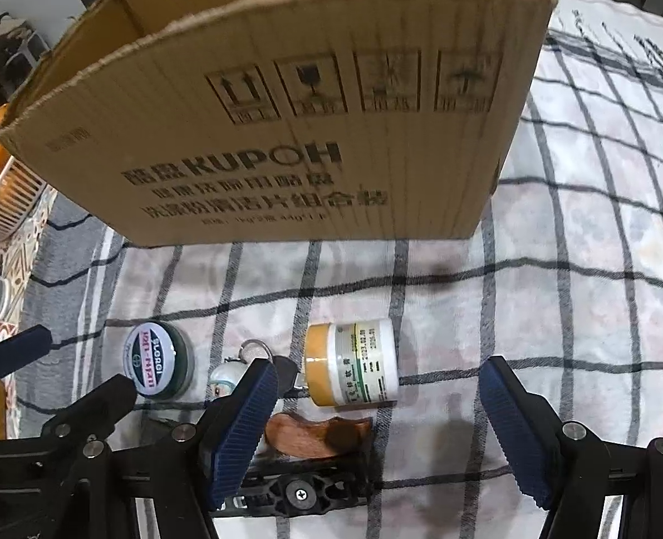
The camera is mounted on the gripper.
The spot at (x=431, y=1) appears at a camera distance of 5.6 centimeters.
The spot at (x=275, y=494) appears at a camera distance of 13.3 centimeters.
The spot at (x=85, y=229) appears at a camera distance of 25.9 centimeters.
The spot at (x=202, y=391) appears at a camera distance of 18.7 centimeters.
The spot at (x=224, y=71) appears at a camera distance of 8.0 centimeters.
